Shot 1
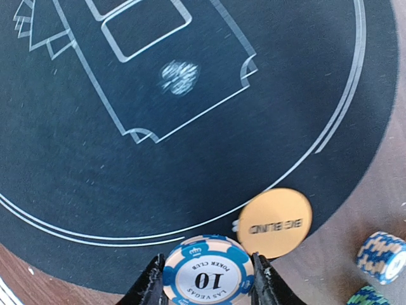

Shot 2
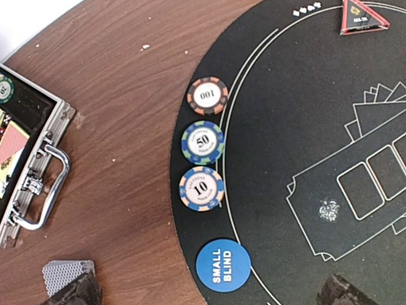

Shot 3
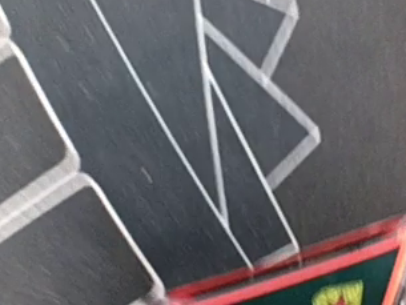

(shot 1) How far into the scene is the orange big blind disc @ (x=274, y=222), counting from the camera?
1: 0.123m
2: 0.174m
1
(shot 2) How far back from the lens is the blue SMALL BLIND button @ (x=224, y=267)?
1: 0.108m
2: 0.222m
2
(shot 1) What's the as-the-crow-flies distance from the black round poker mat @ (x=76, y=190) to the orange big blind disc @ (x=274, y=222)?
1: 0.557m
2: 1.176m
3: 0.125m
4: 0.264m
3
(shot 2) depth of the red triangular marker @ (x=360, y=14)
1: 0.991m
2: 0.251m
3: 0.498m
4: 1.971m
2
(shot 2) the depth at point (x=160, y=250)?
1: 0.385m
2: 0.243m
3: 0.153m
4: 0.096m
2
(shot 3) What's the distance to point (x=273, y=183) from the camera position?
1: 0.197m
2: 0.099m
2
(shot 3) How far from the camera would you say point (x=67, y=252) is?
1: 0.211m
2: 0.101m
2
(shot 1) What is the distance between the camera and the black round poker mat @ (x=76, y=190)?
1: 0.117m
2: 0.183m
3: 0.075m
1
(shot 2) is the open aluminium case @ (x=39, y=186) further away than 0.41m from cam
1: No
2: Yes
1
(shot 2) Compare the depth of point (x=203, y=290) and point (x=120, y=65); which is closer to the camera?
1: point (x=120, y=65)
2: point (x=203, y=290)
2
